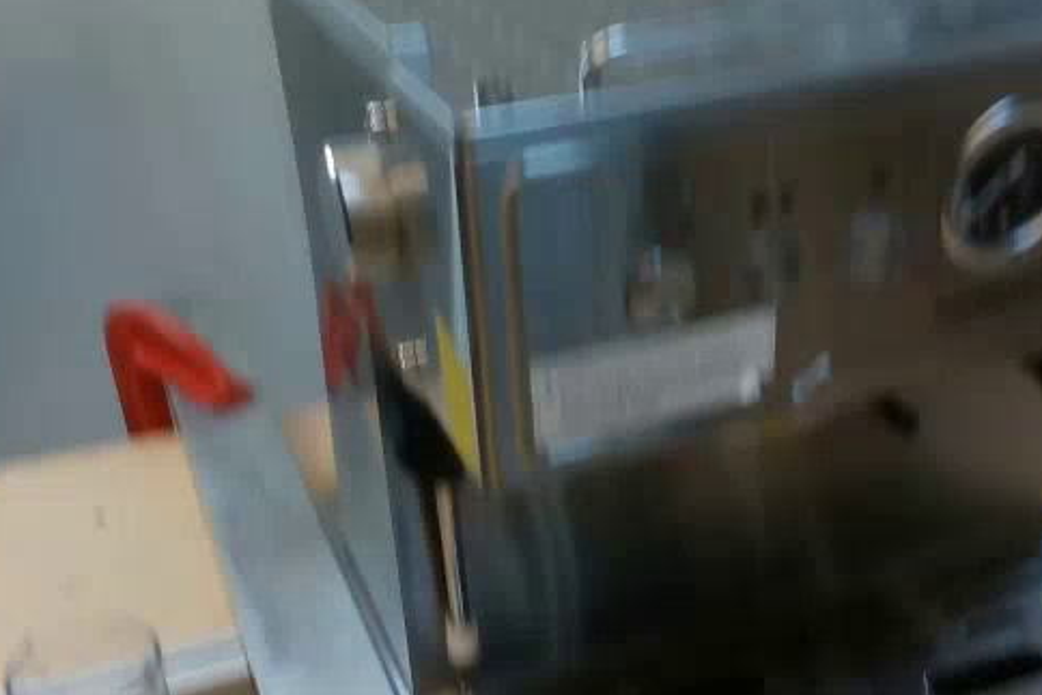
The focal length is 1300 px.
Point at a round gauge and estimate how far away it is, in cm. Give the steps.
Location: (1019, 175)
Endpoints: (989, 269), (1040, 102)
Apparent size = √((1040 - 989)² + (269 - 102)²) = 175 px
Actual size ≈ 4.4 cm
Distance = focal length · actual size / apparent size = 1300 · 4.4 / 175 = 32.7 cm
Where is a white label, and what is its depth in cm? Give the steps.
Location: (636, 384)
Endpoints: (532, 406), (774, 352)
Apparent size = √((774 - 532)² + (406 - 352)²) = 248 px
Actual size ≈ 6.8 cm
Distance = focal length · actual size / apparent size = 1300 · 6.8 / 248 = 35.6 cm
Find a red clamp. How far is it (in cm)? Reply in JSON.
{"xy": [158, 351], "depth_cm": 77.3}
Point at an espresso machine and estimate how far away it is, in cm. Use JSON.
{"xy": [722, 265], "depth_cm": 33.1}
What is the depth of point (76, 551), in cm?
70.4
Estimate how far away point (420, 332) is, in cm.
37.2
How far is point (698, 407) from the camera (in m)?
0.352
